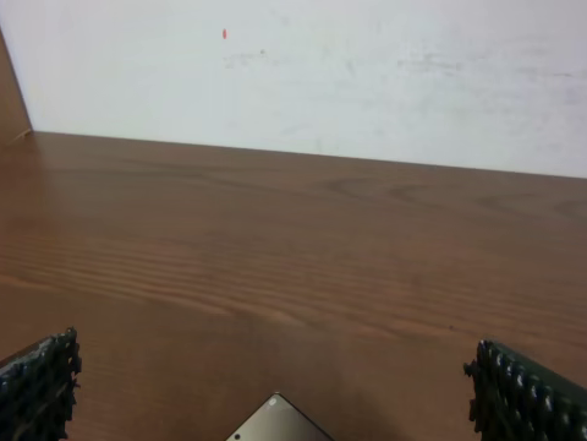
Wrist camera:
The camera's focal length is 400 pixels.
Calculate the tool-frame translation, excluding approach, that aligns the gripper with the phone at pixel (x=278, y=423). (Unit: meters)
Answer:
0.003 m to the left, then 0.145 m down
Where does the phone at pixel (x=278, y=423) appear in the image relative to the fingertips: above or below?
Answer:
below
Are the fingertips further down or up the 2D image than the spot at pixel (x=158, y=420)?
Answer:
up
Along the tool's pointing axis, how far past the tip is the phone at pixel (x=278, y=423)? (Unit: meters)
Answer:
0.092 m
